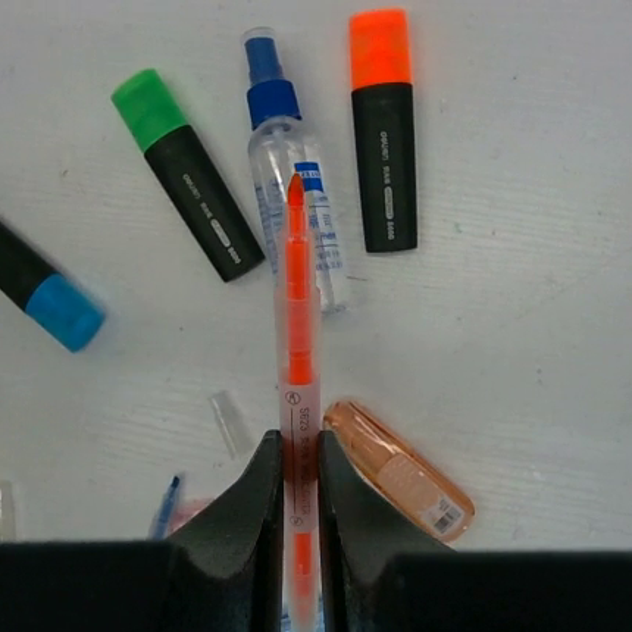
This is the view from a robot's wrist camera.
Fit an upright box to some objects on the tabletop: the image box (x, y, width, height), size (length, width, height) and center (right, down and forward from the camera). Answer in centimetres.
1. green highlighter: [112, 69, 153, 213]; [10.4, 2.7, 1.6]; [-6.0, -6.6, 28.2] cm

